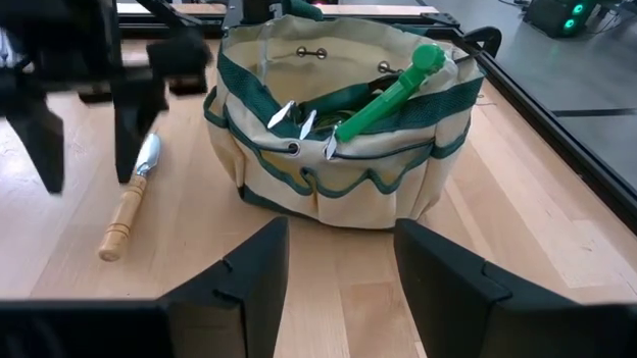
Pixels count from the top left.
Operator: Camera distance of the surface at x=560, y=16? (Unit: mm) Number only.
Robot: 2876
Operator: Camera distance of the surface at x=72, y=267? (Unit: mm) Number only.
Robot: 259
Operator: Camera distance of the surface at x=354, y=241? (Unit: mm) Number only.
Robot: 293
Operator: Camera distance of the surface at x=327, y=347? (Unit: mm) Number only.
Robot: 227
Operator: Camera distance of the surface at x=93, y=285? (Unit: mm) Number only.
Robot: 250
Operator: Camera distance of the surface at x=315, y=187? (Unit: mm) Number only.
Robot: 247
